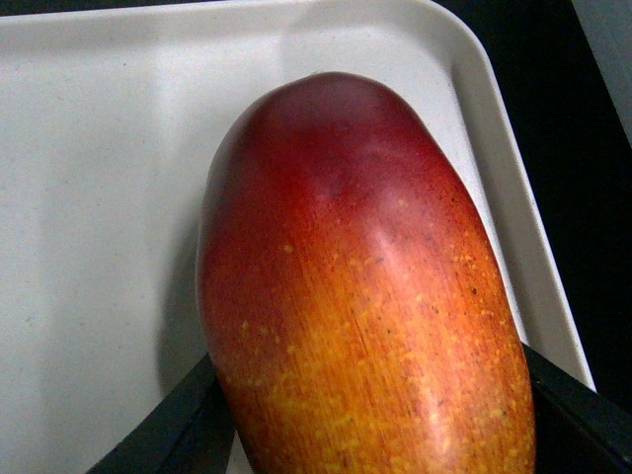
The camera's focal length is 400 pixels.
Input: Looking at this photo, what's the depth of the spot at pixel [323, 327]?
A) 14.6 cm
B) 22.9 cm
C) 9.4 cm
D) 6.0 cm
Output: D
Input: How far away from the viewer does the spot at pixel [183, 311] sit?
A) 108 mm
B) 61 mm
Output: A
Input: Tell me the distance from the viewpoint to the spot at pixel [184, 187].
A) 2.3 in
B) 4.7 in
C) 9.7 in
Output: B
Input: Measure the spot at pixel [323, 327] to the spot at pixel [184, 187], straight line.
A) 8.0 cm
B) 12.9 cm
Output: A
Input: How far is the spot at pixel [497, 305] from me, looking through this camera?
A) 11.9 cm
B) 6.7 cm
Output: B
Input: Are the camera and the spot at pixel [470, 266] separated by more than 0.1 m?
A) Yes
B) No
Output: B
